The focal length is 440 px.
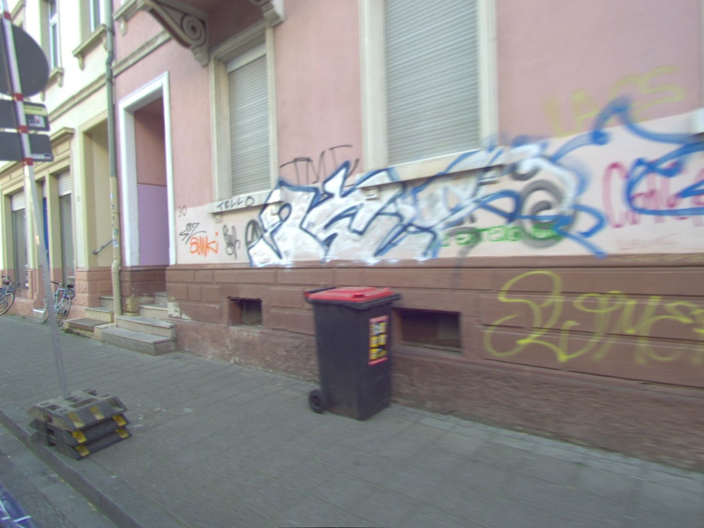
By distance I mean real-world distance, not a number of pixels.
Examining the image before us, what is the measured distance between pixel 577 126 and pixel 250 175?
12.3 ft

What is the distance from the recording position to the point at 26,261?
1322cm

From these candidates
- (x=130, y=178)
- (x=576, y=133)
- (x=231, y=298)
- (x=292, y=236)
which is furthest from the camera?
(x=130, y=178)

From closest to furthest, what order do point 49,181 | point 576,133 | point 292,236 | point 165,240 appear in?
point 576,133
point 292,236
point 165,240
point 49,181

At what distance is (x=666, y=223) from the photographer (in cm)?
278

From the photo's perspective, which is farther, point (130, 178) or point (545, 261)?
point (130, 178)

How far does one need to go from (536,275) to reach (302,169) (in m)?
2.62

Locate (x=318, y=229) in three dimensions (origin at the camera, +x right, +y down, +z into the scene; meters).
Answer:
(-0.35, -0.35, 4.58)

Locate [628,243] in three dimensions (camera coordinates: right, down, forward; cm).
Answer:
(178, -13, 290)

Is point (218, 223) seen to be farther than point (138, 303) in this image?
No

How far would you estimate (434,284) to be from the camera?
368 cm

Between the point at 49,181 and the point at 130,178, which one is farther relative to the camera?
the point at 49,181

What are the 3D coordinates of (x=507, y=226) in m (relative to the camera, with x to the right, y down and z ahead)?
(1.17, -0.27, 3.37)

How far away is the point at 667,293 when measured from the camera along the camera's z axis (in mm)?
2732

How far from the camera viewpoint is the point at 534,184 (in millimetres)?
3237

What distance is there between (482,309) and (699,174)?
1.54 meters

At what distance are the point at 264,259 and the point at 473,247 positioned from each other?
256 cm

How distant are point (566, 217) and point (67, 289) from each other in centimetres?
1000

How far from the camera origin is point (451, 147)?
3792 mm

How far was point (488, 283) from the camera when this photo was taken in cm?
340

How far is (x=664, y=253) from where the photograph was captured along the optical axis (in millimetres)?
2761

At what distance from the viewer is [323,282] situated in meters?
4.46

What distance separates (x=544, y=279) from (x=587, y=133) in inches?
39.2
